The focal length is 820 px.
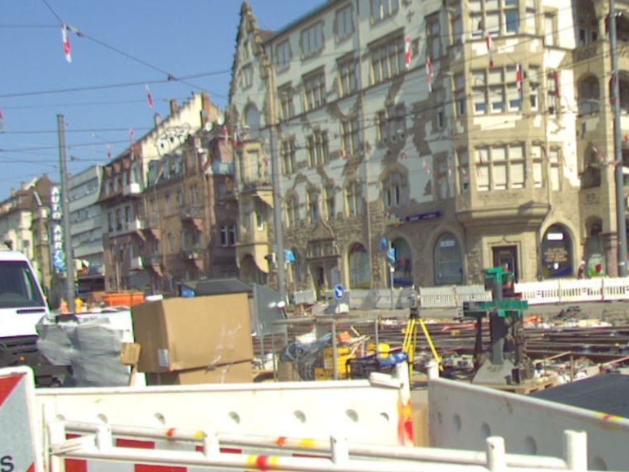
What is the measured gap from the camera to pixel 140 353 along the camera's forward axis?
5.22 m

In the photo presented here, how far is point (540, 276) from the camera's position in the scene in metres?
40.2

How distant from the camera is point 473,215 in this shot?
39.6 meters

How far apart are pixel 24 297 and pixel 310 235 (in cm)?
4222

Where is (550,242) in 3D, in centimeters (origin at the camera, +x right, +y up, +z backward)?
(1216, -32, -4121)

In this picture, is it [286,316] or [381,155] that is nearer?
[286,316]

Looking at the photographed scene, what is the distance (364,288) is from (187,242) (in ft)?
85.1

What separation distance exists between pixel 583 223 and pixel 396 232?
1051 centimetres

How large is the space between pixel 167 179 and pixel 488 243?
43608mm

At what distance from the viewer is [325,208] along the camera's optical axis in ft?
175

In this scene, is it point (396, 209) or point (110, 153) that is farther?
point (396, 209)

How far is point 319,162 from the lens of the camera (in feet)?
178

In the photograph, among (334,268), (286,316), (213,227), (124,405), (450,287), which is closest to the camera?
(124,405)

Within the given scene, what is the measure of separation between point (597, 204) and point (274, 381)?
40364 mm

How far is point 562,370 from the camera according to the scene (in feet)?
42.9

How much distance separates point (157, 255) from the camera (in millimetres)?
79670

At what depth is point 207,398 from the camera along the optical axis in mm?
5065

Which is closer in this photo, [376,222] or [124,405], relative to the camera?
[124,405]

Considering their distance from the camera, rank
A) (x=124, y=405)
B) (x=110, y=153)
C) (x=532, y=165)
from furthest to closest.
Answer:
(x=532, y=165) → (x=110, y=153) → (x=124, y=405)

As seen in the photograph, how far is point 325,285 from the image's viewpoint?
175 feet

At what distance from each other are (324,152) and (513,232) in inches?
681

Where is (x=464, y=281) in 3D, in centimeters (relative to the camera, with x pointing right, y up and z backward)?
(777, -232, -4172)

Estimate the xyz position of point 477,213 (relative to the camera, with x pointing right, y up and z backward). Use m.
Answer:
(8.01, 1.08, -39.57)
